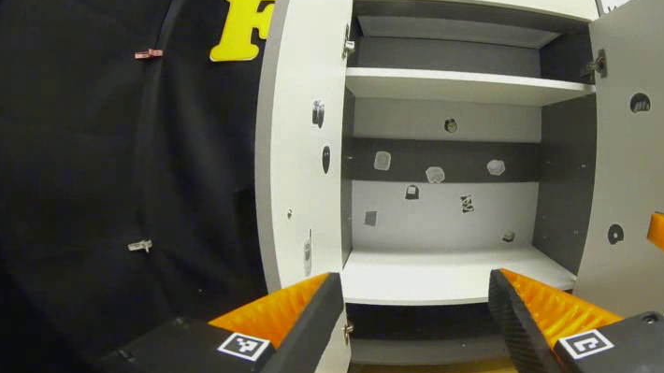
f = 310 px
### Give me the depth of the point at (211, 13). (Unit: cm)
81.9

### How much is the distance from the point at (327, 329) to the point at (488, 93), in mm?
543

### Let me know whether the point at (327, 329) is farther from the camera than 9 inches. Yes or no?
No.

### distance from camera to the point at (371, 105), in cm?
68.7

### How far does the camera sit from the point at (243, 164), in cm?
88.3

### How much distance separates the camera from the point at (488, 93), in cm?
48.6

